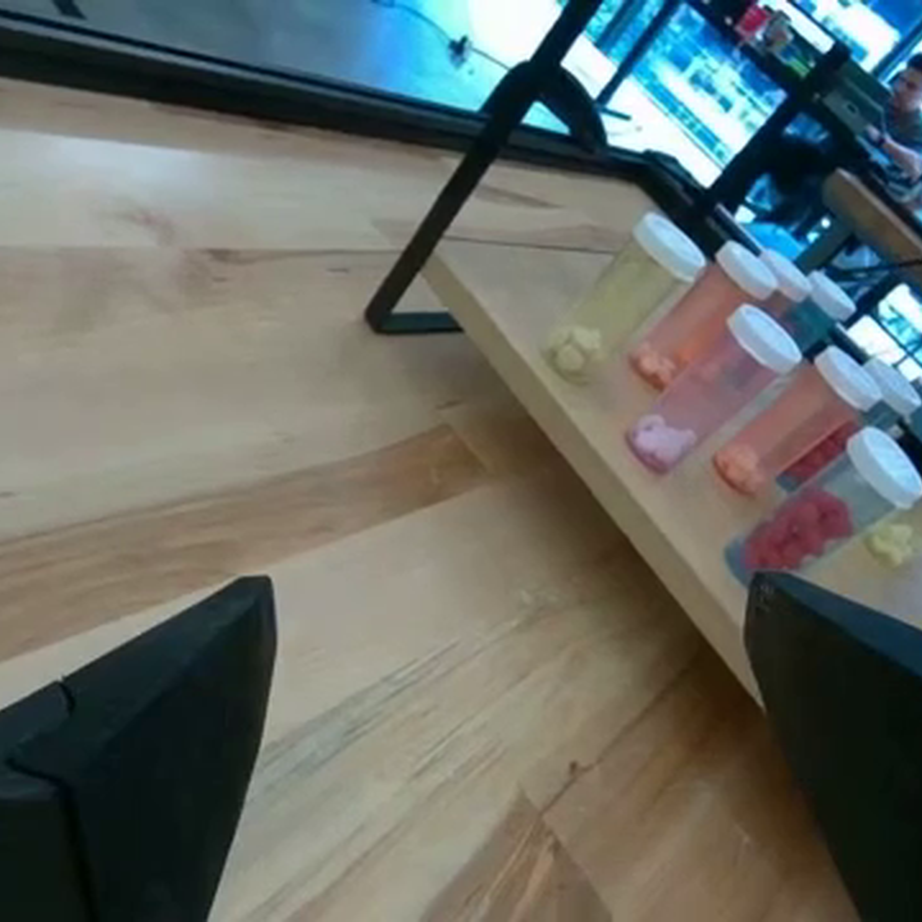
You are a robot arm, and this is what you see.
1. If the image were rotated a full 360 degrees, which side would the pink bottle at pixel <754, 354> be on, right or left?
right
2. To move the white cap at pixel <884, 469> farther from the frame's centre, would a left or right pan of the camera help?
left
